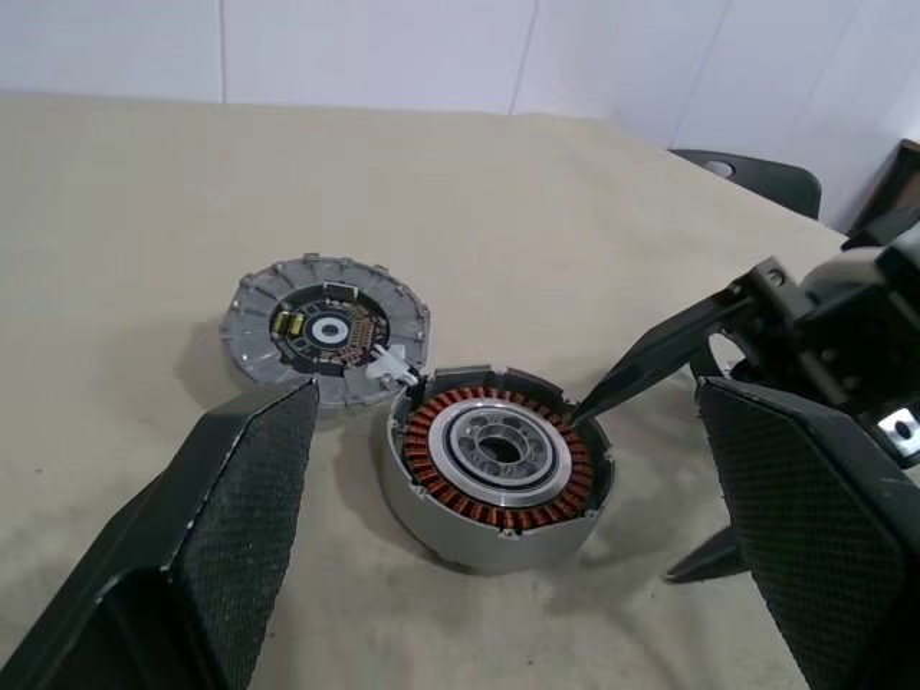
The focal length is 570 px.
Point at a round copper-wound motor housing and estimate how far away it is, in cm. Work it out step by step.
Pixel: (493, 482)
Endpoints: (390, 453), (610, 488)
Apparent size = √((610 − 390)² + (488 − 453)²) = 223 px
True size ≈ 8.3 cm
Depth = focal length × true size / apparent size = 570 × 8.3 / 223 = 21.2 cm
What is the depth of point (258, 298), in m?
0.233
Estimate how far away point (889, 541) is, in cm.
5.9
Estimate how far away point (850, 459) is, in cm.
6.7
